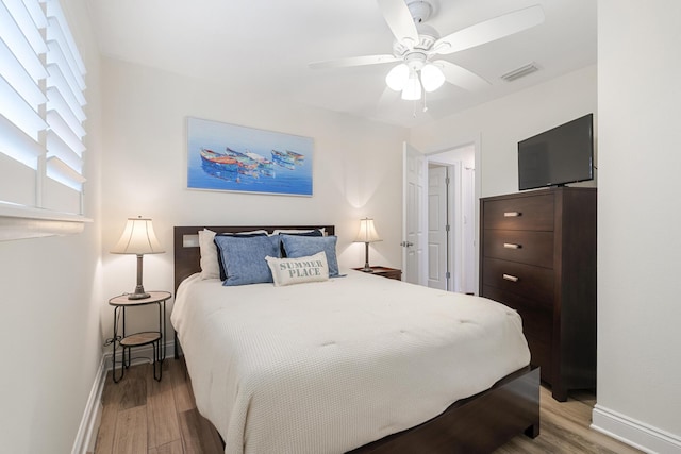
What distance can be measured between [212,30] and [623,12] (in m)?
2.47

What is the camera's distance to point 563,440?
1685 mm

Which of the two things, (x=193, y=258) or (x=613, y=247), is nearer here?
(x=613, y=247)

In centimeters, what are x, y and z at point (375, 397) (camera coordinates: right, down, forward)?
(12, 60, 110)

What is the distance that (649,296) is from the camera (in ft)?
5.26

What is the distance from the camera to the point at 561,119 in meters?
2.81

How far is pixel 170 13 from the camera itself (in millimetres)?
1995

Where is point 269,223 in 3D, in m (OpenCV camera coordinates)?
(-0.73, -0.03, 3.24)

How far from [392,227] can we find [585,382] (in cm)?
250

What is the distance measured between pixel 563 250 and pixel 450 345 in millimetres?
1308

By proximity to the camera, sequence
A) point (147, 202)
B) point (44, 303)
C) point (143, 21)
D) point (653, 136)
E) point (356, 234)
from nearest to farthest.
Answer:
point (44, 303) → point (653, 136) → point (143, 21) → point (147, 202) → point (356, 234)

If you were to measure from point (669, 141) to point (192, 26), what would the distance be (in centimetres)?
285

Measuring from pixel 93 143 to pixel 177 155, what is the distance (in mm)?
792

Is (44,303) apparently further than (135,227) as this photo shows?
No

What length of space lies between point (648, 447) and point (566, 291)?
2.81 ft

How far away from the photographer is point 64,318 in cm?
130

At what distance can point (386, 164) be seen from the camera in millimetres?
4121

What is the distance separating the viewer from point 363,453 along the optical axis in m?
1.06

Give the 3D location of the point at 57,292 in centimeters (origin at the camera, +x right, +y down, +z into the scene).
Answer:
(-109, 25, 121)

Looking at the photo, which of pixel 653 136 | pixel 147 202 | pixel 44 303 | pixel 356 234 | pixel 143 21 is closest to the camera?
pixel 44 303

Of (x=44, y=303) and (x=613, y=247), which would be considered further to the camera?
(x=613, y=247)

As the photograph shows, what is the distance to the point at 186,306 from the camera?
207 cm

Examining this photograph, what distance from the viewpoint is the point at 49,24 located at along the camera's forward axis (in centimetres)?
103
